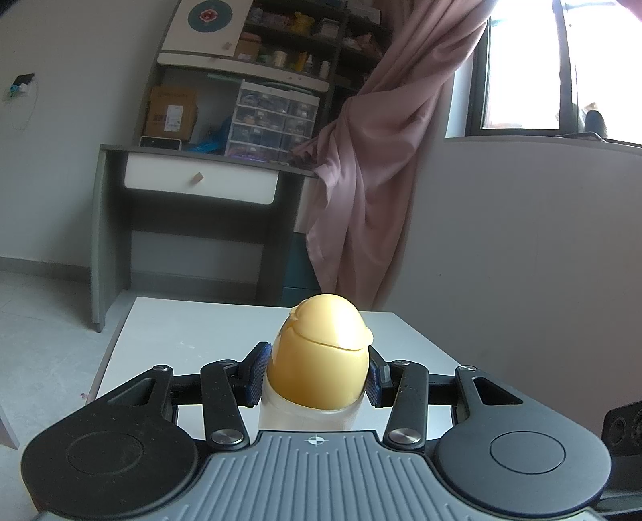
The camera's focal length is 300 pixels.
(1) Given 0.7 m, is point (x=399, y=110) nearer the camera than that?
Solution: no
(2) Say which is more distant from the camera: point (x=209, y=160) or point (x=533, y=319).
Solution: point (x=209, y=160)
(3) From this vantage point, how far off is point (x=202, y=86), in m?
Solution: 1.241
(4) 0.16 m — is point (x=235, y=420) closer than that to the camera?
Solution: yes
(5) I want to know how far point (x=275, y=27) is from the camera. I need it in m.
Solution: 1.103
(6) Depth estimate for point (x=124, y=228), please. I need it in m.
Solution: 1.245
